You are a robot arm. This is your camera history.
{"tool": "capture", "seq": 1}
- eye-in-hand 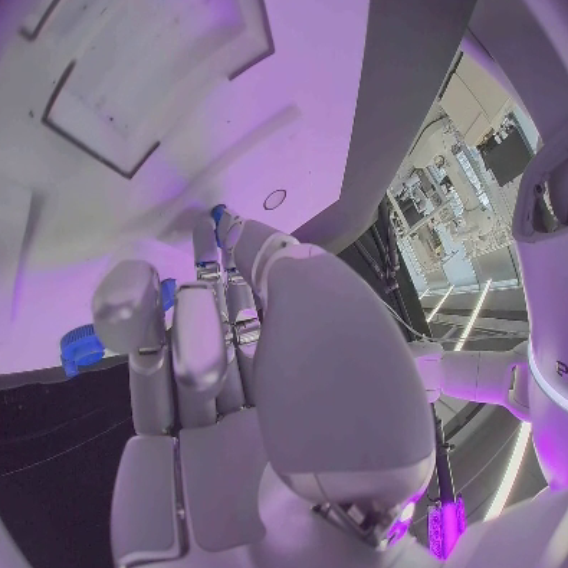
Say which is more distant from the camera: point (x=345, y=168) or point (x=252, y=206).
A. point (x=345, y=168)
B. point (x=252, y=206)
A
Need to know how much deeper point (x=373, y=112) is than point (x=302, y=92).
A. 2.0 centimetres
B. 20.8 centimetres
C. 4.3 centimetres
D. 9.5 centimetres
C
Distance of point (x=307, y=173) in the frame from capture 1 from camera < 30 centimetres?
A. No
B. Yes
B
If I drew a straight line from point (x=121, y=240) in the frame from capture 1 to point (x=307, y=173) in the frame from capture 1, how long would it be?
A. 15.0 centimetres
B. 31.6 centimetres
A
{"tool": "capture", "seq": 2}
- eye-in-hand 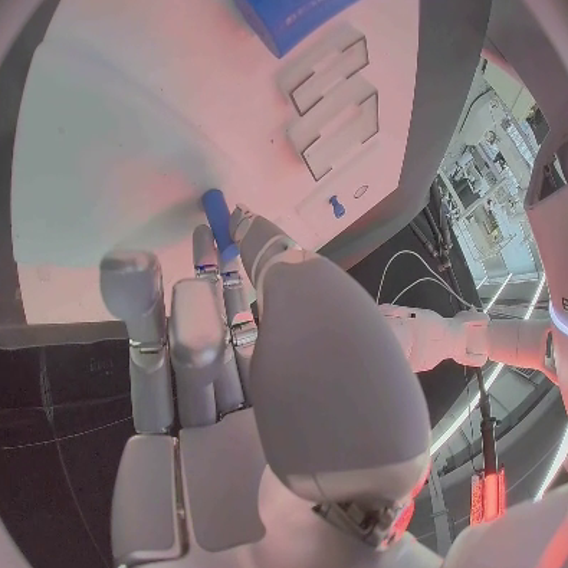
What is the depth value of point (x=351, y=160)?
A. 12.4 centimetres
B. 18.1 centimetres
B
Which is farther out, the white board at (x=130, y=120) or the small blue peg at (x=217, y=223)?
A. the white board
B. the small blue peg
B
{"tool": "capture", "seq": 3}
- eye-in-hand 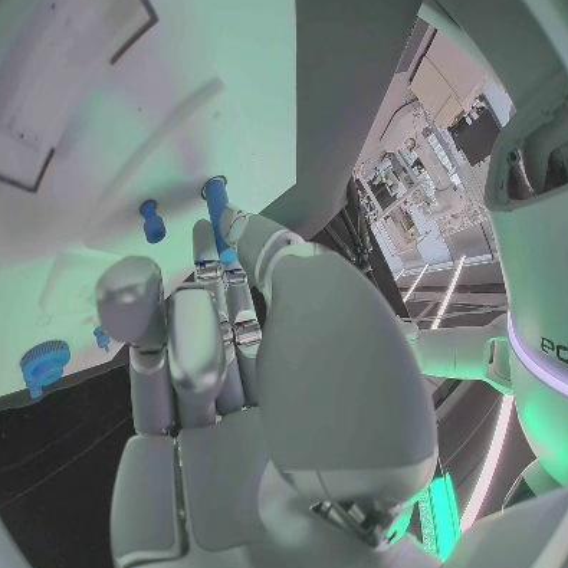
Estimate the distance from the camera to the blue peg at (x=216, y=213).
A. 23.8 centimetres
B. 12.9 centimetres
B
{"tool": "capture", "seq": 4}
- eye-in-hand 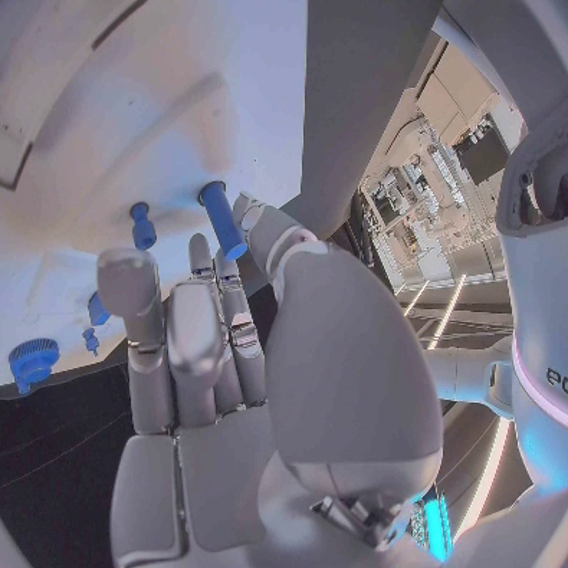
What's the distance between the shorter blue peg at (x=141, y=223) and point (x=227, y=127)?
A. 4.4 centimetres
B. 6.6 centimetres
B
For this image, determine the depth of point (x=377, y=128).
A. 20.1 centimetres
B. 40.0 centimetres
A
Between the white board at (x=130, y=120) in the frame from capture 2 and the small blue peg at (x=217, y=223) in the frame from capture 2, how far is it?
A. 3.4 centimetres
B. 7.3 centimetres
B
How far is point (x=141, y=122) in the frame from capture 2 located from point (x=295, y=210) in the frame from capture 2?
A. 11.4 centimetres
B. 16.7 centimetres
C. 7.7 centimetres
B
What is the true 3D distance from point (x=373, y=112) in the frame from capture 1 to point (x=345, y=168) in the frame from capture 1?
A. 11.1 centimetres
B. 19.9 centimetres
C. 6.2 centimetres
C
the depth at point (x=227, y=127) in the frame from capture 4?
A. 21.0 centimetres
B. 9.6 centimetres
B
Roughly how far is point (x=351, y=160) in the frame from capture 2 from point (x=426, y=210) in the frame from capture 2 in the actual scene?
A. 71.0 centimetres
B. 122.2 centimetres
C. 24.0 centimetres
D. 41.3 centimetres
A
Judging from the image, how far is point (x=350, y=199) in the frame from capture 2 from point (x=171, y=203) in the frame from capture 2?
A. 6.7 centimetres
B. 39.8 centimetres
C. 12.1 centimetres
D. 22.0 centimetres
D
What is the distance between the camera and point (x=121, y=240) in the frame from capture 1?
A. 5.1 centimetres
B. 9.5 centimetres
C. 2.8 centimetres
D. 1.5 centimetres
B
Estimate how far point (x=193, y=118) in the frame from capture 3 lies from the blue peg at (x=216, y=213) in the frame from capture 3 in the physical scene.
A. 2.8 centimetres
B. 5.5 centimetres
B
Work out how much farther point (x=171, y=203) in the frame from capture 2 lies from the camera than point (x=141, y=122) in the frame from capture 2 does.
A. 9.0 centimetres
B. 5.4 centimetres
B
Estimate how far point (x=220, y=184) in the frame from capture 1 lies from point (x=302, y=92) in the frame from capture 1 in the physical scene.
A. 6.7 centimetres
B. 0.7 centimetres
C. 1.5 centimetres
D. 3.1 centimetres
A
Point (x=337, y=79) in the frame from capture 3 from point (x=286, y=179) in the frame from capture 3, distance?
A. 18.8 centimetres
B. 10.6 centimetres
B
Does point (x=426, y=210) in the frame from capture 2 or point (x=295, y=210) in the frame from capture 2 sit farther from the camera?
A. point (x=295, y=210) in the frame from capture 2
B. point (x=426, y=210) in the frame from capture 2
B
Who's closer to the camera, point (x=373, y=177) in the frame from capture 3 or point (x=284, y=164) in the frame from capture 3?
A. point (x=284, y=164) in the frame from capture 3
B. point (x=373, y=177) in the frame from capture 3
A
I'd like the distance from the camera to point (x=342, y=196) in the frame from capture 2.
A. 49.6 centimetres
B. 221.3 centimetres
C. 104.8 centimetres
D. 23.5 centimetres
D
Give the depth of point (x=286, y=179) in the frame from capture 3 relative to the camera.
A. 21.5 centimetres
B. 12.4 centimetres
A
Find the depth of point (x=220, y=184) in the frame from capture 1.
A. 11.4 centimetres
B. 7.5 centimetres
A
